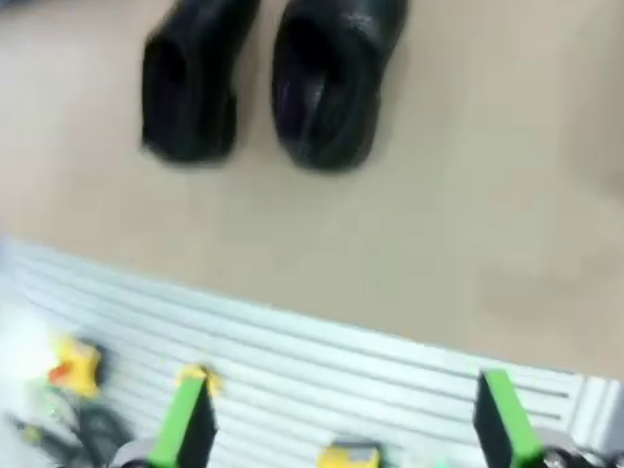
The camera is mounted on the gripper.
Camera distance of the surface at column 317, row 305? Tell me briefly.
Looks like 18.6in.
From the surface at column 490, row 248, how far is the surface at column 317, row 305? Tell me briefly.
Straight line: 6.8in.
Need the closer of the surface at column 612, row 89 and the surface at column 405, row 53 to the camera. Answer in a sentence.
It looks like the surface at column 612, row 89 is nearer.
what is distance of the surface at column 490, row 248 to the camera
Answer in a sentence.
I'd estimate 15.9in.
Estimate depth: the surface at column 450, row 173. Answer in a sentence.
I'd estimate 16.2in.
Need depth of the surface at column 605, row 279 from the camera. Tell me briefly.
Looks like 14.5in.
Does the surface at column 608, row 297 sit beyond the 31in mark from the camera? Reply YES or NO.
NO
Length of the straight line joining the surface at column 605, row 279 and the surface at column 612, row 89? Tell me briefly.
roughly 6.4in
